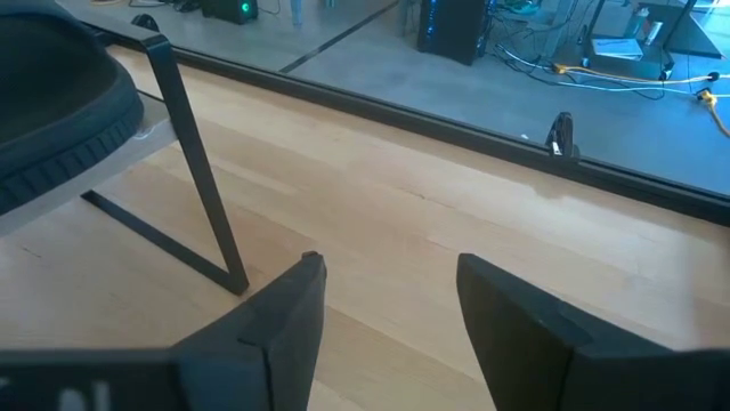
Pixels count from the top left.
I need to point straight at the black slide located at 43,41. How much left/right, how much up/down (inches)? Return JSON. Count right and down as positive.
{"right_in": -5.1, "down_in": -2.5}
What horizontal-and-vertical displacement aligns the gripper with the black frame rail located at 145,40 (inches)? Return JSON. Use signs: + is right and down.
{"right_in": -4.0, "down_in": -2.6}
how far in front of the tool tip is the black slide located at 43,41, along the approach
(in inches) Return JSON.
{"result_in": 2.1}
How deep is the black frame rail located at 145,40 relative to the fingertips, in the gripper's pointing direction (inches)? Return JSON.
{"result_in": 2.8}
